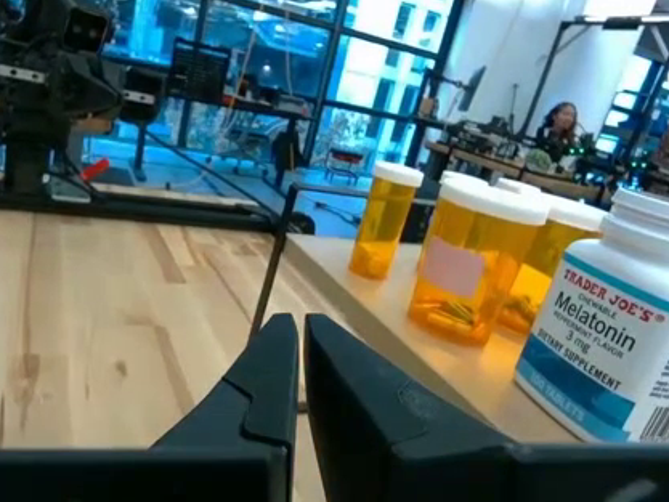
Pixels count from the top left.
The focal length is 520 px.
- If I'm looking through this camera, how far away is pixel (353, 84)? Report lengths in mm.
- About 5027 mm.
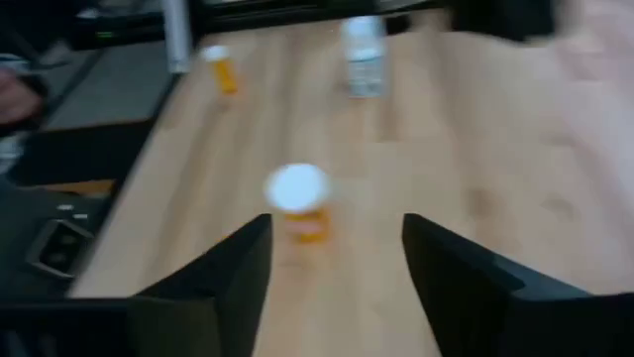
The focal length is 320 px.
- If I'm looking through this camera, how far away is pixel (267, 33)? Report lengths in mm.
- About 537 mm.
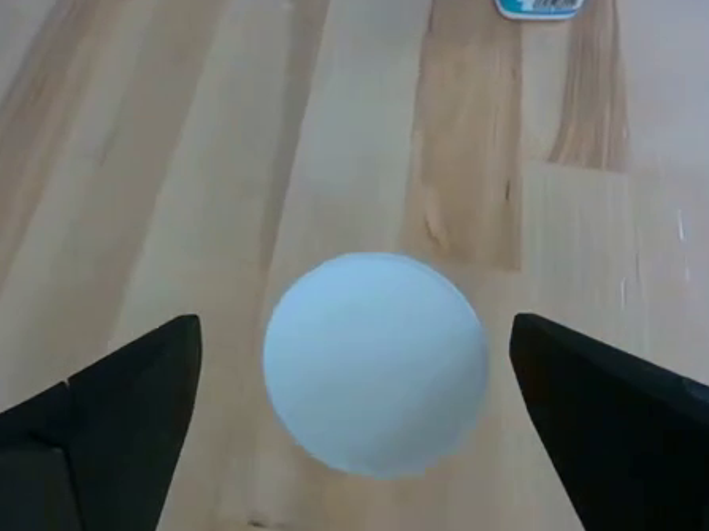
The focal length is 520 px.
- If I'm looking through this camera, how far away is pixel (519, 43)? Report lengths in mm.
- About 221 mm.
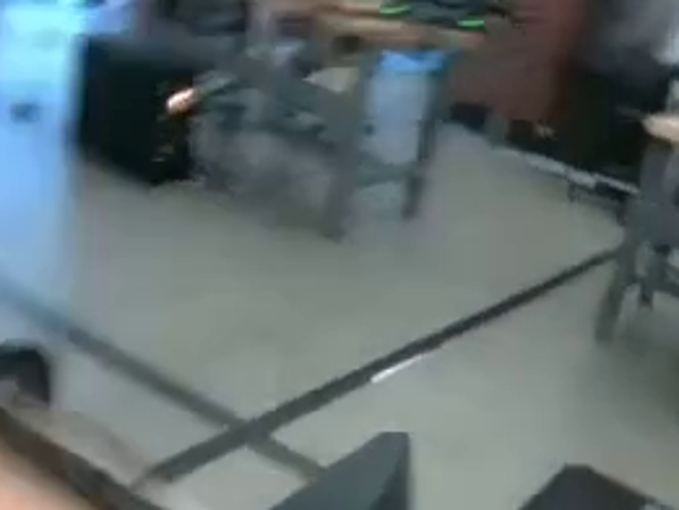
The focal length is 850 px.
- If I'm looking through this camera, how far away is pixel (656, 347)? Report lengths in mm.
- About 2917 mm.
